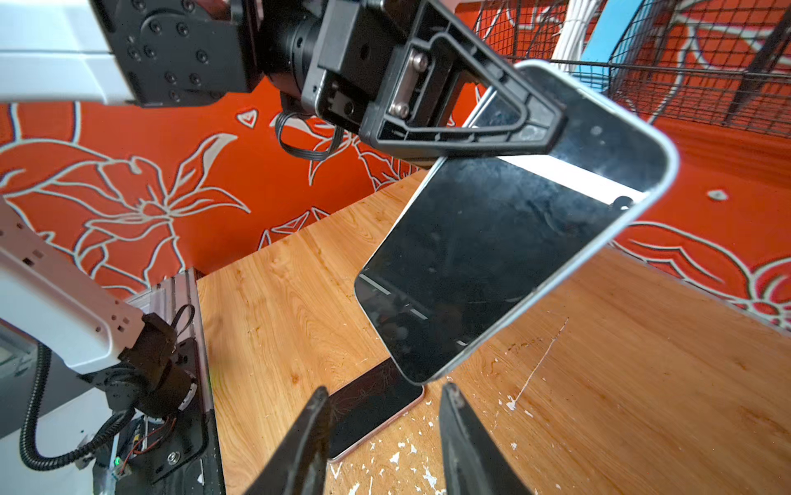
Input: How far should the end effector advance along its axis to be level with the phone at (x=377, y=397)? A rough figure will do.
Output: The phone at (x=377, y=397): 0.19 m.
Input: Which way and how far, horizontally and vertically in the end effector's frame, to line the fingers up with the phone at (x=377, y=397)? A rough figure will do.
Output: Go 0.01 m left and 0.27 m down.
